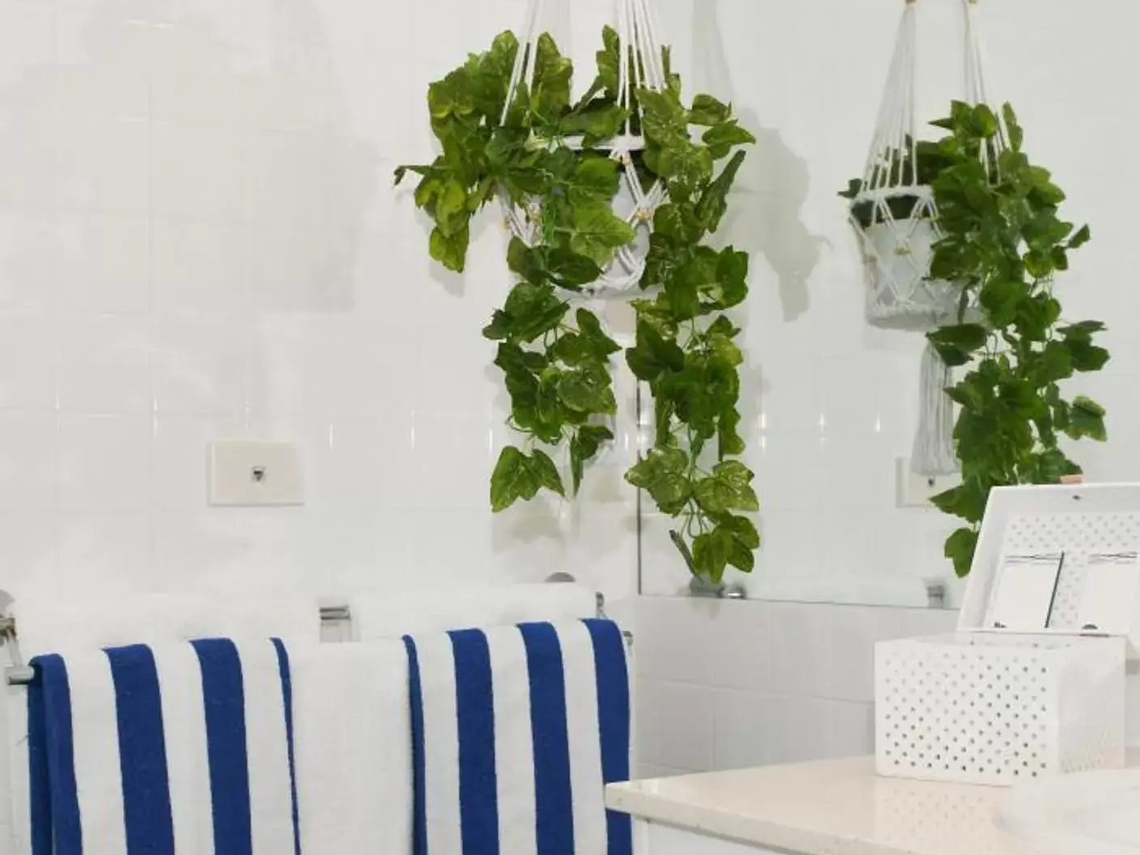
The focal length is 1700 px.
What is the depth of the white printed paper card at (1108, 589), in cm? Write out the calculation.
Opposite edges: (1113, 553), (1102, 633)
Actual size ≈ 7.6 cm
Size in pixels = √((1113 - 1102)² + (633 - 553)²) = 81 px
Distance from the camera = focal length · actual size / size in pixels = 1700 · 7.6 / 81 = 159.5 cm
